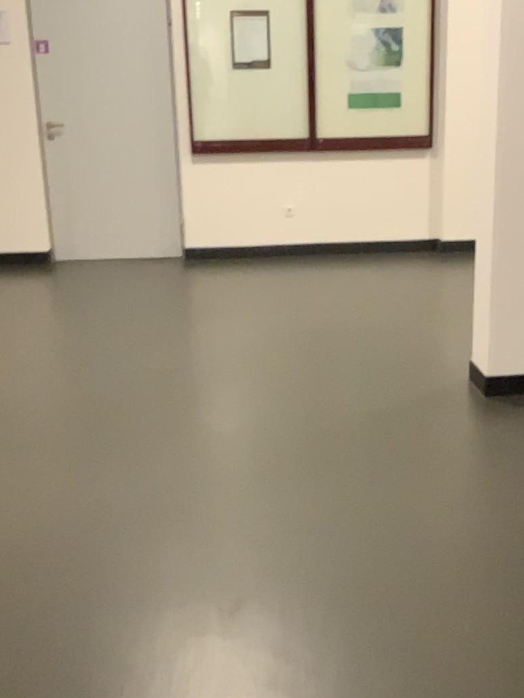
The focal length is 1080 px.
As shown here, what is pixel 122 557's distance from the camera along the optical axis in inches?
130

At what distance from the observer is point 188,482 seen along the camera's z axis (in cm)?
387

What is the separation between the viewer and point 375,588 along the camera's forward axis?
3.04 metres

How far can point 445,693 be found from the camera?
8.20ft

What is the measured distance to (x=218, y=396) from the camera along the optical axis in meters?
4.82

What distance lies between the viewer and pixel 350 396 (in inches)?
187

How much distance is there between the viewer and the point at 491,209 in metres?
4.58

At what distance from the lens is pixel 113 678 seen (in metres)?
2.64

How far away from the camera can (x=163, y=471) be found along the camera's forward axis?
3973 mm
